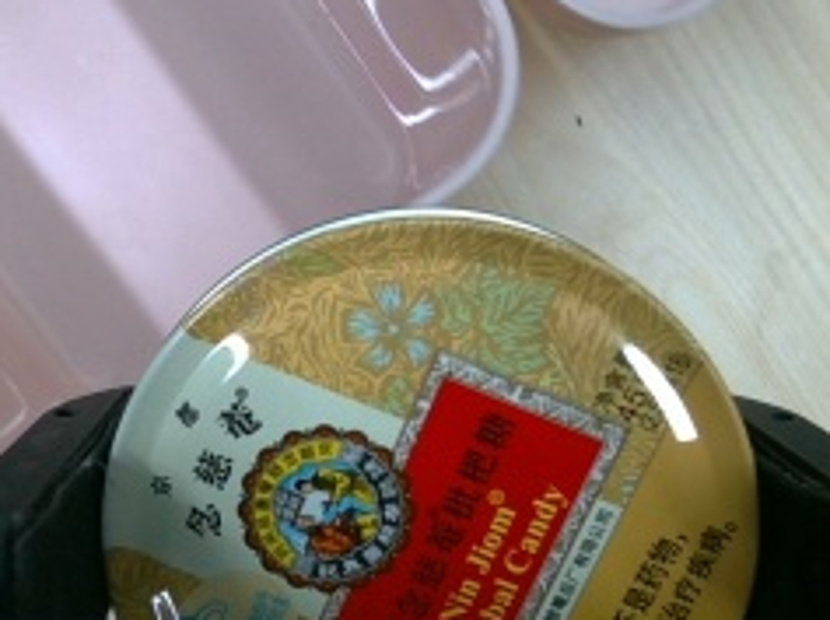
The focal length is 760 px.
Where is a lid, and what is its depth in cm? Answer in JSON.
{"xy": [432, 481], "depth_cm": 7.2}
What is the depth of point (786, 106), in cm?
26.4
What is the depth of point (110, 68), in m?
0.256
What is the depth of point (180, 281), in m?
0.265
